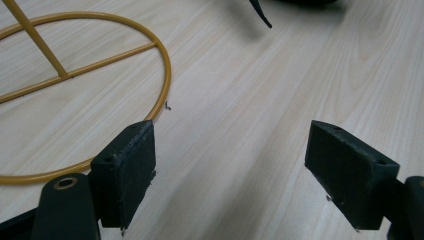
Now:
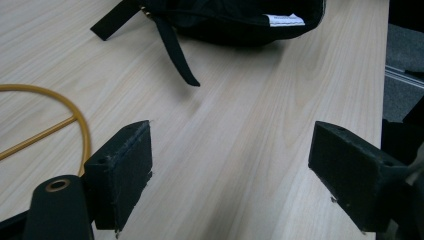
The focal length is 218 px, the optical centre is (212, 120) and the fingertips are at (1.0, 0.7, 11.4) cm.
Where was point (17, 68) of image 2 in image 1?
[101, 1]
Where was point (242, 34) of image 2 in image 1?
out of view
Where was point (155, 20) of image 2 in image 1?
out of view
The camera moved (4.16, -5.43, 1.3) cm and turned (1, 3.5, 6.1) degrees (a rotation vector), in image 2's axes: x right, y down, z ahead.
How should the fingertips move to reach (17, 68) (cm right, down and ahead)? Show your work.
Same point in image 1: (101, 1)
Lens distortion: small
With the camera's turn undone = (101, 1) rotated by (-1, -3.5, -6.1) degrees = (72, 15)
Shift in x = 72 − 17 = 55 px
Pixels from centre = 72 − 212 = -140 px
Depth = (focal length × move right − pixels from centre × move ahead) / shift = (218 × 4.16 − (-140) × 1.3) / 55 = (906.88 − (-182)) / 55 = 1088.88 / 55 = 19.8 cm
Right of the camera ≈ -17.9 cm
Down from the camera ≈ -4.8 cm
From the fingertips = (right, down, depth) − fingertips = (-17.9, -4.8, 19.8) − (1.0, 0.7, 11.4) = (-18.9, -5.5, 8.4) cm
Would closing now pinch that exact spot? no
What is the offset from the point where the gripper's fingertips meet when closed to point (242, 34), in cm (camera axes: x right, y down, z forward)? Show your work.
Same point in image 1: out of view, so can't triangulate
Depth ≈ 19.3 cm
Right of the camera = (x − centre x) × depth / focal length = (242 − 212) × 19.3 / 218 = 2.7 cm
Down from the camera = (y − centre y) × depth / focal length = (34 − 120) × 19.3 / 218 = -7.6 cm
From the fingertips = (right, down, depth) − fingertips = (2.7, -7.6, 19.3) − (1.0, 0.7, 11.4) = (1.7, -8.3, 7.9) cm
Would closing now pinch that exact spot? no
